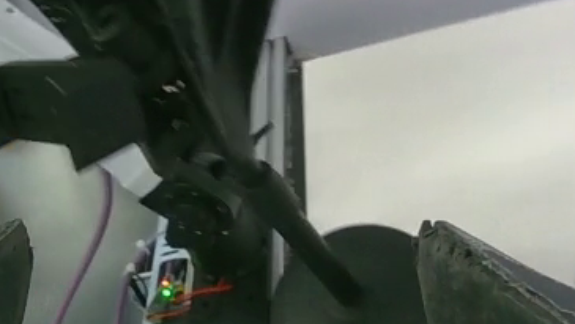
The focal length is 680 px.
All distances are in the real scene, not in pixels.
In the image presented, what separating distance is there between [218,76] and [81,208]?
1.644 feet

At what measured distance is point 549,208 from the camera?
55.2 centimetres

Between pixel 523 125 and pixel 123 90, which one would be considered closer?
pixel 123 90

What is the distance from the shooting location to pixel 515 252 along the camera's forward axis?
53.3 cm

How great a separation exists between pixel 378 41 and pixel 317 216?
29.3cm

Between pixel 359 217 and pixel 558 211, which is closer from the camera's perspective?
pixel 558 211

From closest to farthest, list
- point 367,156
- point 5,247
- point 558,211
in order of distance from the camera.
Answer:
point 5,247, point 558,211, point 367,156

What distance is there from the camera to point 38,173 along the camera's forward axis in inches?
30.63

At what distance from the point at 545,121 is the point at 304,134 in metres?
0.222

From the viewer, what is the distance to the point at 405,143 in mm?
642

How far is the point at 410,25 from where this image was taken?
80.7cm

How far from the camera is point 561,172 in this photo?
571mm

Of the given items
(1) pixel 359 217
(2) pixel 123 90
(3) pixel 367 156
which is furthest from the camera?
(3) pixel 367 156

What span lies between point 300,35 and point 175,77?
57.5cm

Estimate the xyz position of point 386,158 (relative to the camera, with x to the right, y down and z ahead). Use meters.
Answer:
(0.090, -0.004, 0.636)

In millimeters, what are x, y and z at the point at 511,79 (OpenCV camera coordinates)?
(208, -78, 657)

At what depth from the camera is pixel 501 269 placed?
0.113m

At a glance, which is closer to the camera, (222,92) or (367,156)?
(222,92)

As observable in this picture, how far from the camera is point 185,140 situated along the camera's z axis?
26.9 cm

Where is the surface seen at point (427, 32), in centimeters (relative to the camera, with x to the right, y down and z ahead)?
(14.9, -14.0, 74.5)

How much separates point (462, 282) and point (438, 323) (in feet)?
0.057

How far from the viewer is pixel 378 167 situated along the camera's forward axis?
2.079 feet

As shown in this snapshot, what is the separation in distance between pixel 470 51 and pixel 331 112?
151 mm
